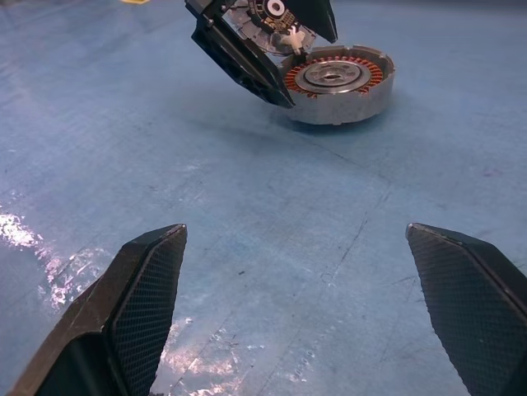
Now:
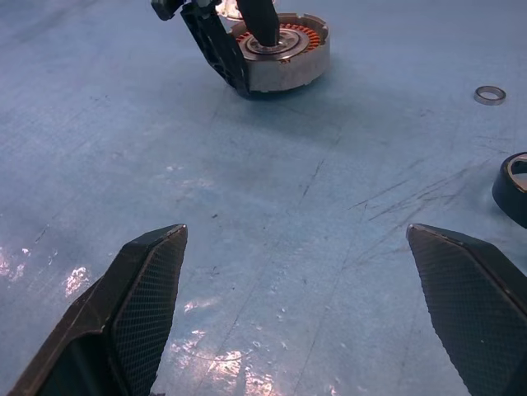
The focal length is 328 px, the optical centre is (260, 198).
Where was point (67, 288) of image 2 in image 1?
hidden
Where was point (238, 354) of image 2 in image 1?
out of view
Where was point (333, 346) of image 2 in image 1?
out of view
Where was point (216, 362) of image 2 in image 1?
out of view
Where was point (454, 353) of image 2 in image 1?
on the gripper
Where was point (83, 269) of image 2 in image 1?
hidden
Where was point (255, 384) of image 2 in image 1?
out of view
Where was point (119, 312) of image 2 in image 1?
on the gripper
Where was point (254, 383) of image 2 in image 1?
out of view
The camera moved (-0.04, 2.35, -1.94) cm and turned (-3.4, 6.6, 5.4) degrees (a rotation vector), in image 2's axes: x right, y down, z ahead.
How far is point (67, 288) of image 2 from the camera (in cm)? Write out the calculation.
Match in image 1: hidden, so can't triangulate
Estimated depth ~ 19.6 cm
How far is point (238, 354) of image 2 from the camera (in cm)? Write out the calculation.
Match in image 1: out of view, so can't triangulate
Estimated depth ~ 16.1 cm
